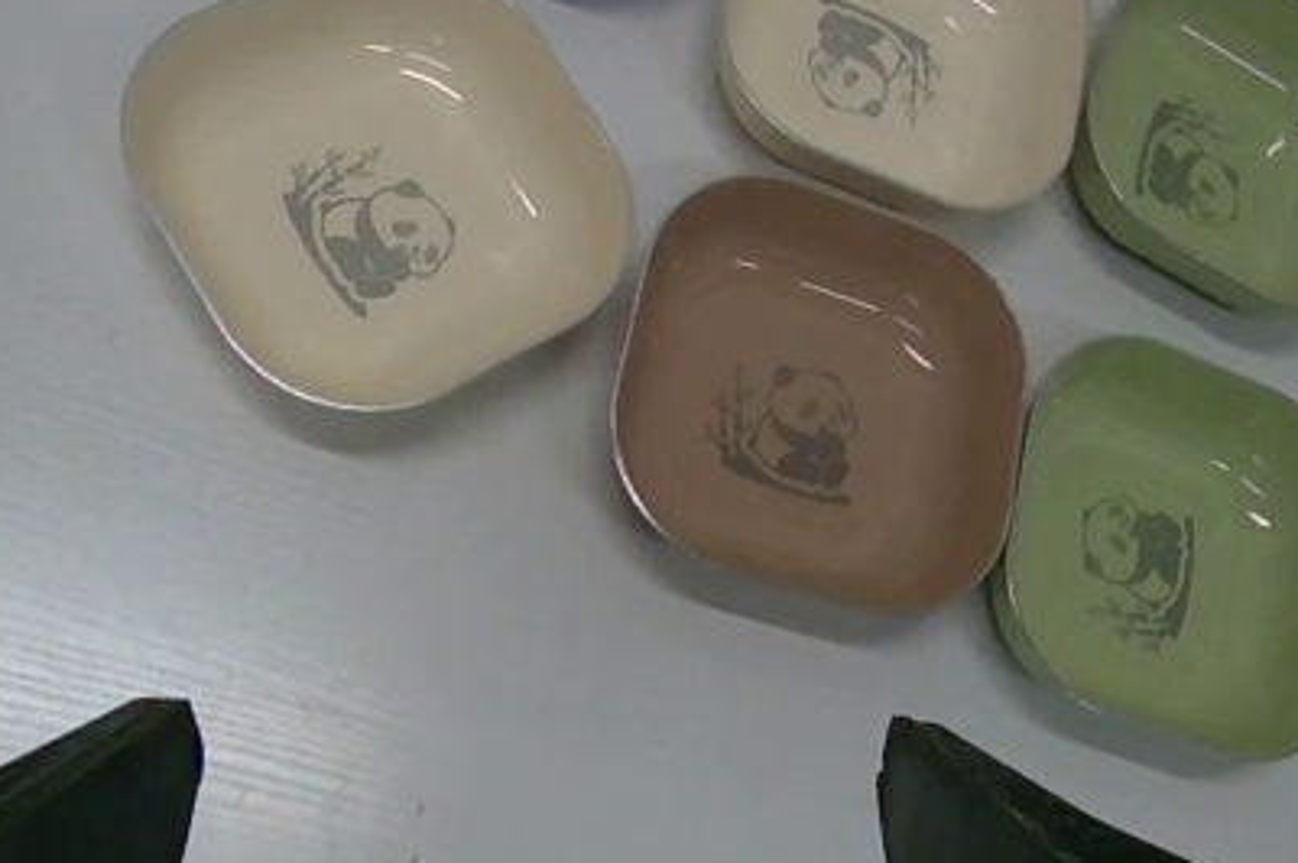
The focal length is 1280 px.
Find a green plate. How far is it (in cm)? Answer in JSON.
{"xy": [1189, 533], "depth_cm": 48.8}
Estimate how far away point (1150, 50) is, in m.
0.53
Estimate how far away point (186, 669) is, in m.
0.38
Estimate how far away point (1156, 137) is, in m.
0.53
